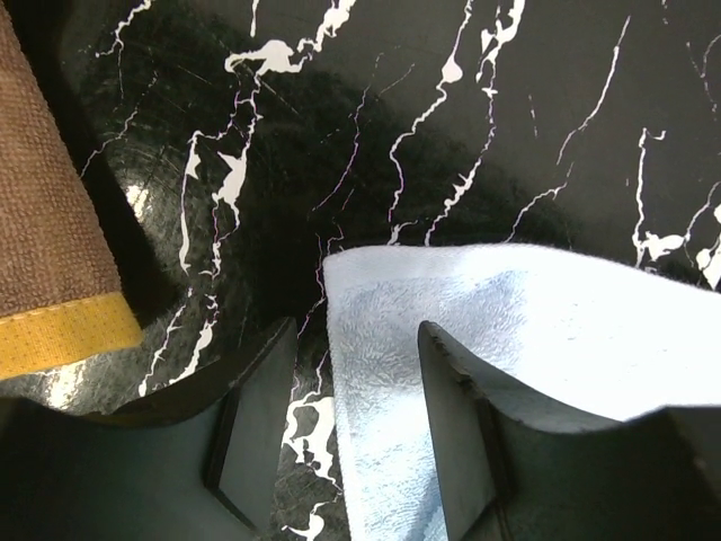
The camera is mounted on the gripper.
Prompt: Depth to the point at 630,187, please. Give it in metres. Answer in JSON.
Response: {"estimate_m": 0.168}

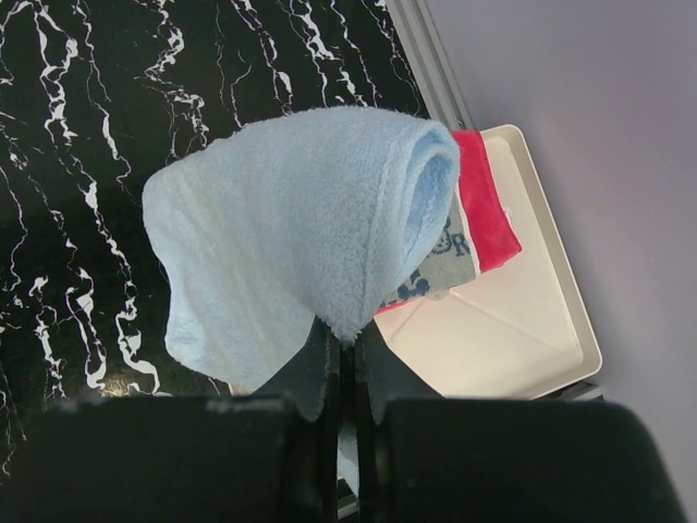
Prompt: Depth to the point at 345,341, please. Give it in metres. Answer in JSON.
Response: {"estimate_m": 0.113}

